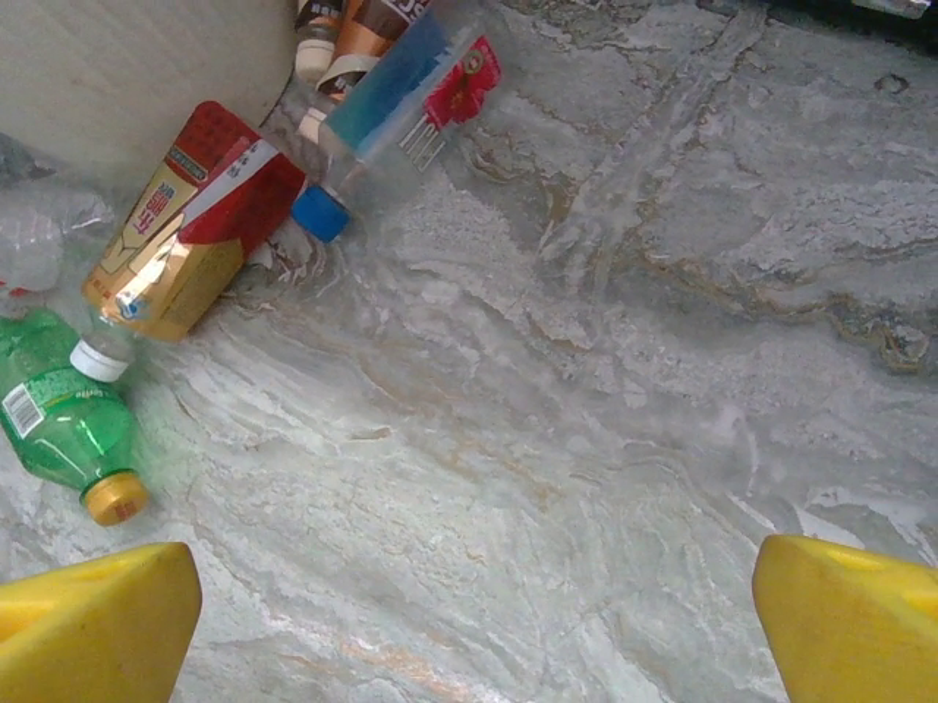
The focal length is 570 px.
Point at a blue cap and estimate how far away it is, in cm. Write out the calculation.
Location: (317, 211)
Edge pixels: (300, 195), (339, 234)
Span in pixels = sqrt((339 - 300)**2 + (234 - 195)**2) = 55 px
Real span ~ 3.0 cm
Distance from the camera = focal length * real span / span in pixels = 570 * 3.0 / 55 = 31.1 cm
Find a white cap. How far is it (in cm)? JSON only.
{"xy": [98, 366], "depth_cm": 34.8}
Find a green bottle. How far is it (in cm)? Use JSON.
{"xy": [66, 423], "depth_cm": 33.1}
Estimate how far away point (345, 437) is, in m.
0.337
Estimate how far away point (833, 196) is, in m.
0.289
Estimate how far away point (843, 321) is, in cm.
27.6
